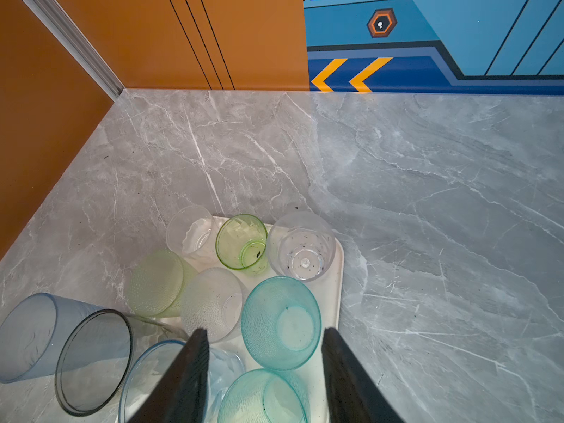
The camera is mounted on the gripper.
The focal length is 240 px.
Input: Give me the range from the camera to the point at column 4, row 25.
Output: 18.4 inches
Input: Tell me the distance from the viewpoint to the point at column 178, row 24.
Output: 19.7 inches
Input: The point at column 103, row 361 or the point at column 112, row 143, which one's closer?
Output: The point at column 103, row 361
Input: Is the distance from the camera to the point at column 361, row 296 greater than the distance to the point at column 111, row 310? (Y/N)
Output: Y
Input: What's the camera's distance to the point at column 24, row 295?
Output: 17.3 inches
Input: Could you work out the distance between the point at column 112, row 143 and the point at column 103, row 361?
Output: 20.5 inches
